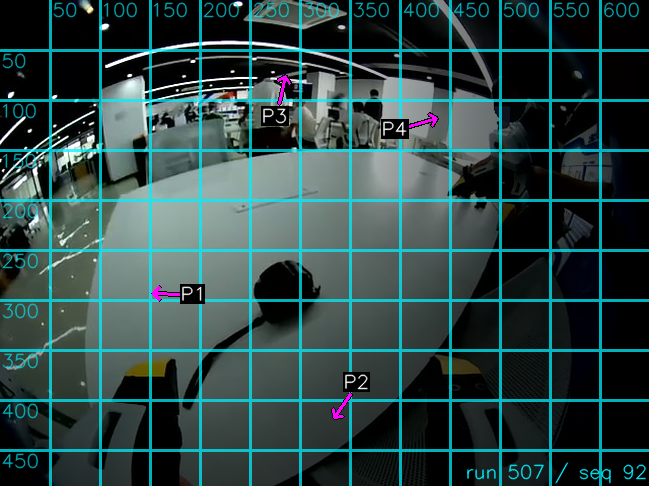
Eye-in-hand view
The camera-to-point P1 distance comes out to 0.32 m.
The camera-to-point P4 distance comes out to 3.68 m.
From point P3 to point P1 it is 7.58 m.
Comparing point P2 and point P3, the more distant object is point P3.
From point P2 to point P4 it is 5.71 m.
